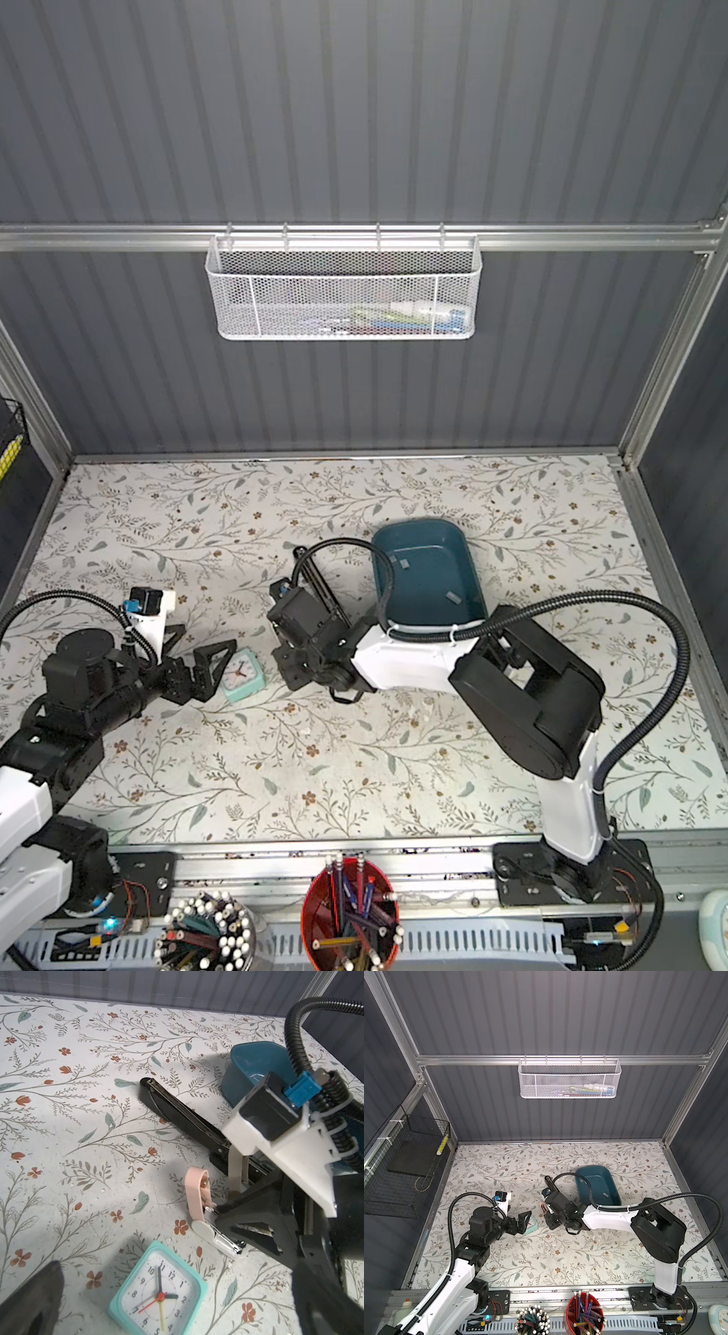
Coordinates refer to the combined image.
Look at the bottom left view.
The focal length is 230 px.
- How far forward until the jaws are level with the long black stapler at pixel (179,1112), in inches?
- The long black stapler at pixel (179,1112): 9.1 in.
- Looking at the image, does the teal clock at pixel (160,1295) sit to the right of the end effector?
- No.
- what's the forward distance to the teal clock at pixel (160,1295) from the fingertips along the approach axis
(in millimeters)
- Roughly 53 mm.
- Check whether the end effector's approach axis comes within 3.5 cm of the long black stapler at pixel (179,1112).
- Yes.
